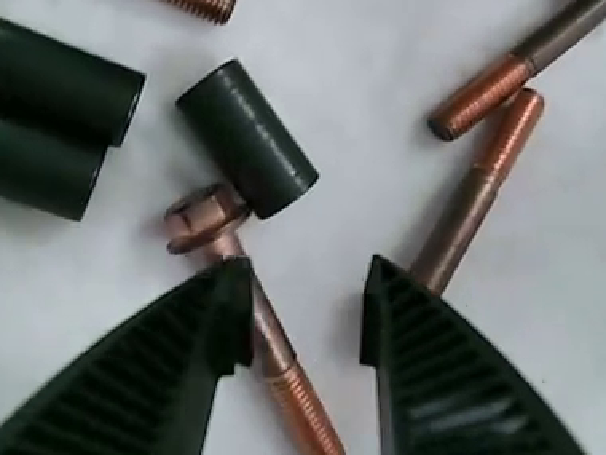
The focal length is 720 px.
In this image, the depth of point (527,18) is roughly 19.7 cm.
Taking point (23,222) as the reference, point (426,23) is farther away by 2.6 cm.
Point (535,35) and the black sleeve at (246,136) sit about 8.5 cm from each other.
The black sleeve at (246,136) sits 16.2 cm from the camera.
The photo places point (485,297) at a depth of 19.4 cm.
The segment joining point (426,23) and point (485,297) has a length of 7.5 cm.
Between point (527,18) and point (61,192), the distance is 13.2 cm.
